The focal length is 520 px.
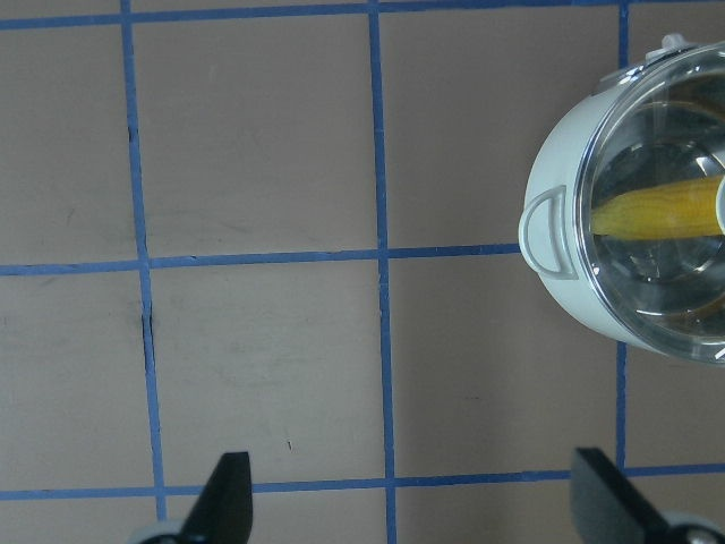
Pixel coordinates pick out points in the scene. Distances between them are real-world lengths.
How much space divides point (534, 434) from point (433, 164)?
0.295 m

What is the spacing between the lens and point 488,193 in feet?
1.708

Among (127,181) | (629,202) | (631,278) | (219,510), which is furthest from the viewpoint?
(127,181)

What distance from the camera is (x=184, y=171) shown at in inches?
20.39

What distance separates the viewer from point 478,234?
524mm

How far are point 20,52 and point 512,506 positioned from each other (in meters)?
0.672

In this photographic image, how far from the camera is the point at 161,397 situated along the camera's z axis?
21.13 inches

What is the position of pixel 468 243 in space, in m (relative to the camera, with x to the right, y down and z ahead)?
(0.101, -0.028, 0.525)

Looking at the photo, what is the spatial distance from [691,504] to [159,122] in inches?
26.48

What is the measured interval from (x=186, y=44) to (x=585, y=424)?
21.71 inches

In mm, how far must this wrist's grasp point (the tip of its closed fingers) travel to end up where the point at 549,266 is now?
308

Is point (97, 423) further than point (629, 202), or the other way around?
point (97, 423)

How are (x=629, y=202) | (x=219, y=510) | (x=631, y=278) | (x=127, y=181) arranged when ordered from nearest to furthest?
(x=219, y=510), (x=629, y=202), (x=631, y=278), (x=127, y=181)

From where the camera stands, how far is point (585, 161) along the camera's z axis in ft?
1.269

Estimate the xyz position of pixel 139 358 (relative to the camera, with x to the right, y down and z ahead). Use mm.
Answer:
(-232, 89, 533)

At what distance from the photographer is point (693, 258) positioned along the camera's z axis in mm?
487

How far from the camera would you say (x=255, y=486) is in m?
0.546

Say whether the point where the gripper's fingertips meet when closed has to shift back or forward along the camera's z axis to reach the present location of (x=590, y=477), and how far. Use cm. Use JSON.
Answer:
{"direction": "back", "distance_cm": 2.8}

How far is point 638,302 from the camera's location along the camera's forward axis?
0.482 m

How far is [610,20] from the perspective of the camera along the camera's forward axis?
50.7 centimetres

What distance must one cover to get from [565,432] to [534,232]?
233 millimetres

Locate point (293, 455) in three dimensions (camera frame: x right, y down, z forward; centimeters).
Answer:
(-7.6, 19.0, 54.2)

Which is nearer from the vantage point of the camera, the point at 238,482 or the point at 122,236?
the point at 238,482

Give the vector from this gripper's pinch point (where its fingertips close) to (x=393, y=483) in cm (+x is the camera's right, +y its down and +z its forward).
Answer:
(1.5, 16.3, 38.5)

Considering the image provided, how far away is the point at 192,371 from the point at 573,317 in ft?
1.287

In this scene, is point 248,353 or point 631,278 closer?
point 631,278

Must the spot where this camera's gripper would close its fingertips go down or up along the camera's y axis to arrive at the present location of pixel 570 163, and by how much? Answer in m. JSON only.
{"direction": "up", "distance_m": 0.141}
